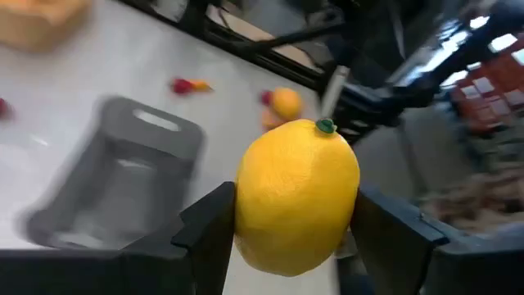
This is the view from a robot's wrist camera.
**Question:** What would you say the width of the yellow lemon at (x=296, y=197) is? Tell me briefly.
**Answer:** To fit around the yellow lemon at (x=296, y=197), the fingers should spread 41 millimeters.

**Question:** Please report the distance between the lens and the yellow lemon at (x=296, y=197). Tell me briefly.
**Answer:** The yellow lemon at (x=296, y=197) sits 85 millimeters from the camera.

